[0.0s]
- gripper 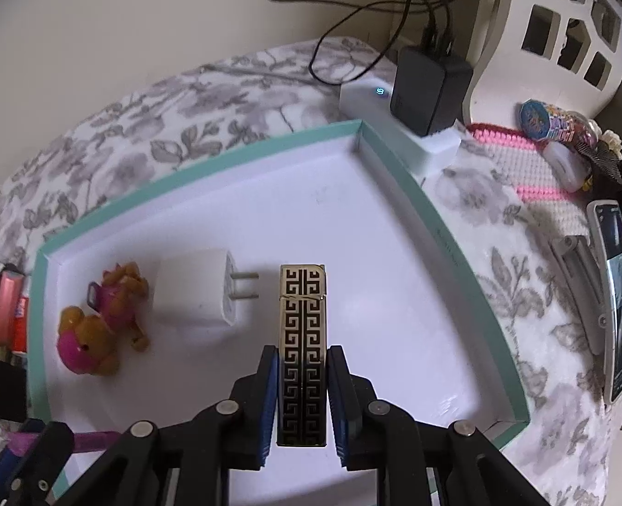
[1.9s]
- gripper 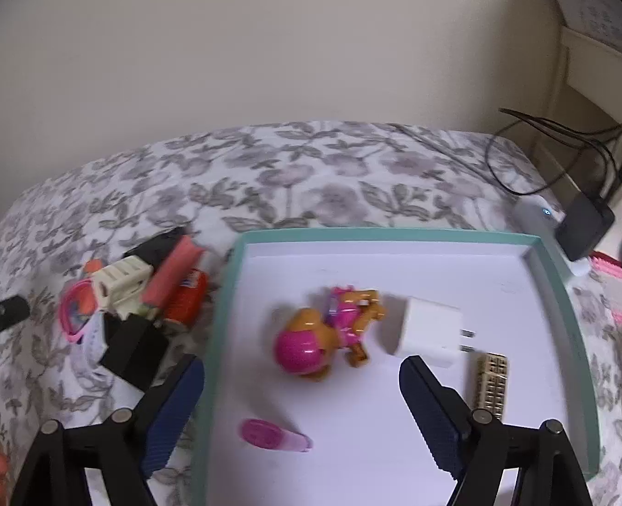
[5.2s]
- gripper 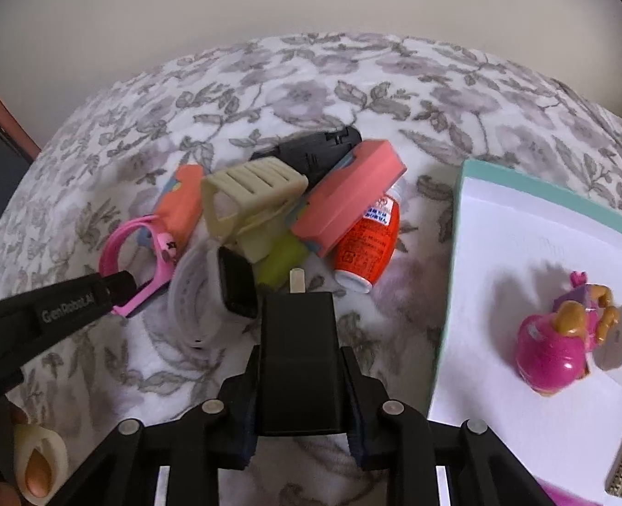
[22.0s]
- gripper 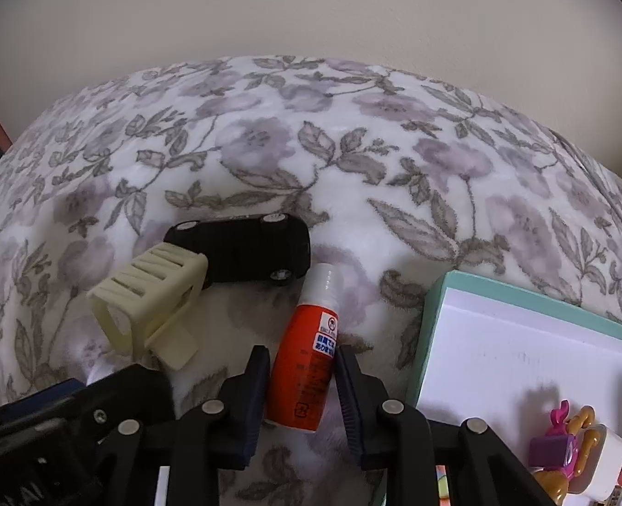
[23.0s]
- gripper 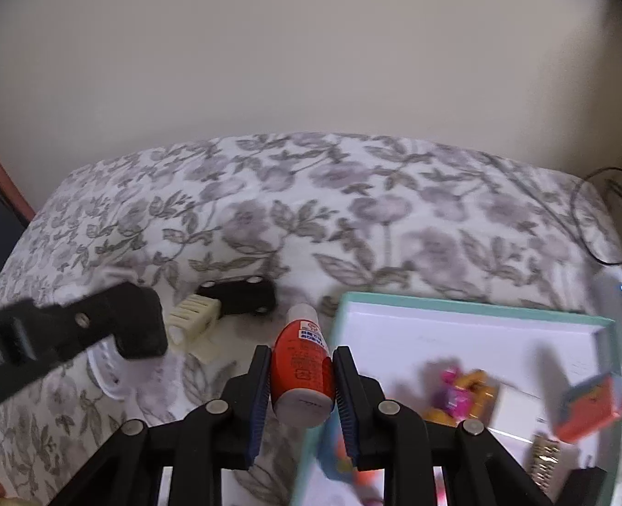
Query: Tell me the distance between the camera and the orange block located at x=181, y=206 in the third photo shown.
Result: About 0.172 meters
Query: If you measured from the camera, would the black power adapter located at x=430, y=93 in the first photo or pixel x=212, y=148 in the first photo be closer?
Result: The black power adapter located at x=430, y=93 in the first photo
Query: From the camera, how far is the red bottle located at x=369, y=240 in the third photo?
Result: About 0.140 meters
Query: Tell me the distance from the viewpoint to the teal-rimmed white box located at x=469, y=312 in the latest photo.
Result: About 0.202 meters
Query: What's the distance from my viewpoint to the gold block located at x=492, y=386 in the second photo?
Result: About 0.149 meters
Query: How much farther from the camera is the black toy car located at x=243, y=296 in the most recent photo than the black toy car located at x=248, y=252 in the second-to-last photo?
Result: 0.108 meters
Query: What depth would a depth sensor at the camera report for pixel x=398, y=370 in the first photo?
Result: About 0.144 meters
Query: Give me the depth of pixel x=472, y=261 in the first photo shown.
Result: About 0.177 meters
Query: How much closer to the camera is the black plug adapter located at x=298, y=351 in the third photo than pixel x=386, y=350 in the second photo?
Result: 0.101 meters
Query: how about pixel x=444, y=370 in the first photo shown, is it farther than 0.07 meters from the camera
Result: Yes
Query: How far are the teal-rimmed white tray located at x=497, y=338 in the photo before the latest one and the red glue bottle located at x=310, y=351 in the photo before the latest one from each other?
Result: About 0.101 meters
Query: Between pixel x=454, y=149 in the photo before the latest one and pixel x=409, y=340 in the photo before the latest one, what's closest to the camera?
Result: Pixel x=409, y=340 in the photo before the latest one
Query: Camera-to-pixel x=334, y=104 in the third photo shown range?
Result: About 0.225 meters
